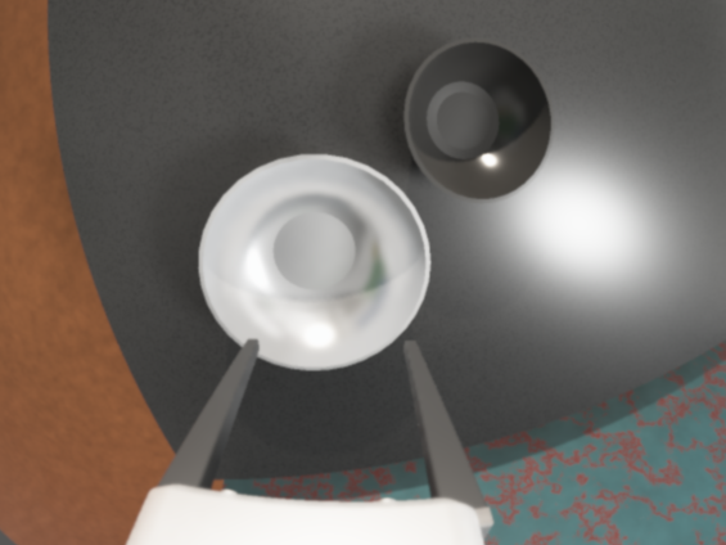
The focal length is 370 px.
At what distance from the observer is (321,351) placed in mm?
290

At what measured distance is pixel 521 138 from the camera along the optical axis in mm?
260

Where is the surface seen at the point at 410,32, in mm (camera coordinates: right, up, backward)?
(37, 182, -237)

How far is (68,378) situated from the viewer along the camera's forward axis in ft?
4.143

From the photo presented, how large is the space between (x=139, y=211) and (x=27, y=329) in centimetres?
161.7

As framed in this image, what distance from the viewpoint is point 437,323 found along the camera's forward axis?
33.9cm

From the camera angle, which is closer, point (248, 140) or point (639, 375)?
point (248, 140)

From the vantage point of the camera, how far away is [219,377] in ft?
1.090

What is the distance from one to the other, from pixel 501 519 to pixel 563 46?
0.584m

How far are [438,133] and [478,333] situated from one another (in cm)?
19.7

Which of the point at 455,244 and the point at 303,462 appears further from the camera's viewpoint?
the point at 303,462

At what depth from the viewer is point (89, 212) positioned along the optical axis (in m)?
0.253

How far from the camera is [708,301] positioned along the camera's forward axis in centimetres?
41.1

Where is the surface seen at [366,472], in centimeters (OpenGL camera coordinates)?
(0.8, -32.7, -54.0)

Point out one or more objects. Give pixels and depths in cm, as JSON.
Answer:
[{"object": "bowl", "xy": [314, 261], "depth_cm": 29.5}]

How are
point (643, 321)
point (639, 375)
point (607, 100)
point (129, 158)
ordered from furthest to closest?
1. point (639, 375)
2. point (643, 321)
3. point (607, 100)
4. point (129, 158)

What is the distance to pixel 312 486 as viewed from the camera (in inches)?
20.41

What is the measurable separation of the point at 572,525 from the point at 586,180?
1.536 feet
